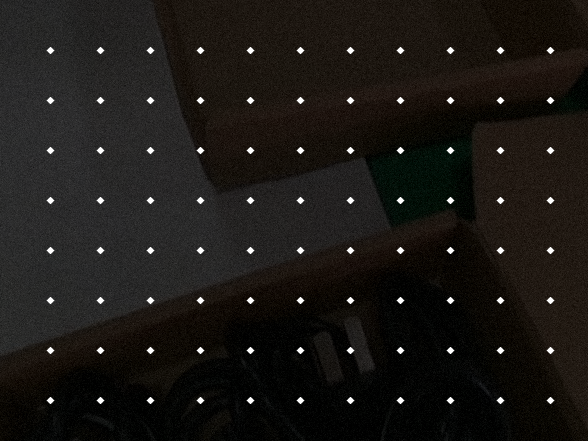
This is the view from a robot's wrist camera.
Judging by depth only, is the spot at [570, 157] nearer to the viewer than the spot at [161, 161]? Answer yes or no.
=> Yes.
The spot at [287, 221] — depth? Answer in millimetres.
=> Roughly 310 millimeters.
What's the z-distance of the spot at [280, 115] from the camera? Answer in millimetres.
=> Roughly 264 millimeters.
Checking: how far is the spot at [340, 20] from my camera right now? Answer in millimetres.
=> Roughly 356 millimeters.
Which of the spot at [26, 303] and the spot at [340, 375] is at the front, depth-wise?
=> The spot at [340, 375].
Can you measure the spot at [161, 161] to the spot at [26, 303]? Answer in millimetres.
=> Roughly 89 millimeters.
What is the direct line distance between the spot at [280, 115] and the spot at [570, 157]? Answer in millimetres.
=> Roughly 129 millimeters.
